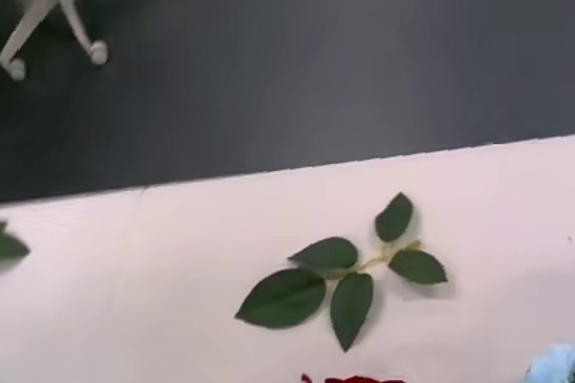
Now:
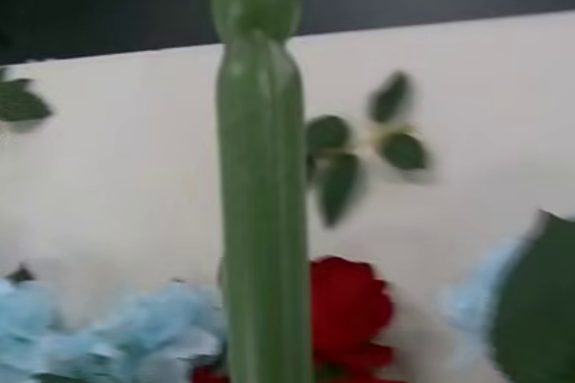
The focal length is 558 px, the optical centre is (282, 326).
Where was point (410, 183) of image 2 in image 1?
[429, 299]
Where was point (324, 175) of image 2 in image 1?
[336, 295]
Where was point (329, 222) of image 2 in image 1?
[347, 343]
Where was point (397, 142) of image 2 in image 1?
[412, 258]
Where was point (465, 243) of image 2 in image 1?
[499, 354]
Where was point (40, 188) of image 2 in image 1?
[14, 328]
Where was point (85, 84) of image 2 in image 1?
[68, 222]
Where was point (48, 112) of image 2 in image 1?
[26, 251]
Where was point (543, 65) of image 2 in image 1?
[542, 182]
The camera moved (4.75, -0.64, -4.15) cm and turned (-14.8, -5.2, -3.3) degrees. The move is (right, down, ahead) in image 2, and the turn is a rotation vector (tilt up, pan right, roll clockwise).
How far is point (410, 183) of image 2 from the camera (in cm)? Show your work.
In image 1: (429, 299)
Lens distortion: small
With the camera's turn undone = (429, 299) rotated by (14.8, 5.2, 3.3) degrees = (499, 157)
Disparity in x = 499 - 410 = 89 px
Pixels from centre = 499 - 282 = 217 px
Depth = (focal length * move right - pixels from centre * move ahead) / disparity = (558 * 4.75 - 217 * (-4.15)) / 89 = (2650.5 - (-900.55)) / 89 = 3551.05 / 89 = 39.9 cm
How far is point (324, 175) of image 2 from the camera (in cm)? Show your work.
In image 1: (336, 295)
Lens distortion: small
With the camera's turn undone = (336, 295) rotated by (14.8, 5.2, 3.3) degrees = (398, 148)
Disparity in x = 398 - 324 = 74 px
Pixels from centre = 398 - 282 = 116 px
Depth = (focal length * move right - pixels from centre * move ahead) / disparity = (558 * 4.75 - 116 * (-4.15)) / 74 = (2650.5 - (-481.4)) / 74 = 3131.9 / 74 = 42.3 cm
